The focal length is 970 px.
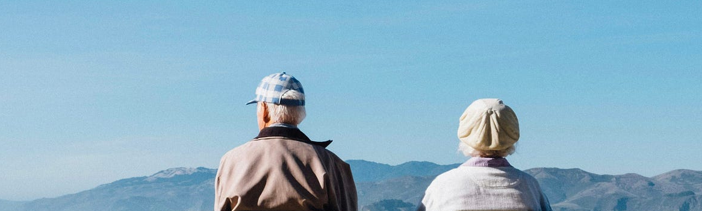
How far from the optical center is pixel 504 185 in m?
4.80

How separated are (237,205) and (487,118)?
1312mm

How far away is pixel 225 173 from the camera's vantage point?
16.4 feet

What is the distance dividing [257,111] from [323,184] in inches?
26.9

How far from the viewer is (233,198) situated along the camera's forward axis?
15.8 feet

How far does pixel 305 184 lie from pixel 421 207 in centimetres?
61

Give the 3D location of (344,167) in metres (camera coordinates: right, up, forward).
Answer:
(-0.04, -0.33, 5.17)

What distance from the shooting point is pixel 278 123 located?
5125mm

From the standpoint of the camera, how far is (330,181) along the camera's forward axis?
485 cm

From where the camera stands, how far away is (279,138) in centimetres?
499

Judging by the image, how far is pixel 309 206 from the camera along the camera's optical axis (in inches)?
186

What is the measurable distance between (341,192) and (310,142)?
327 millimetres

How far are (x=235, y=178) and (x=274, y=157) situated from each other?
22cm

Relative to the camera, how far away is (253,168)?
15.8ft

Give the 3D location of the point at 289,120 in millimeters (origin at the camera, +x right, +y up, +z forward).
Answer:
(-323, -81, 5142)

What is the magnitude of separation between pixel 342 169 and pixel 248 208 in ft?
1.97

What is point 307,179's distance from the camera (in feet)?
15.7

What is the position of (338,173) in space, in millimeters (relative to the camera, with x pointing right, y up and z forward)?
(-68, -359, 5104)
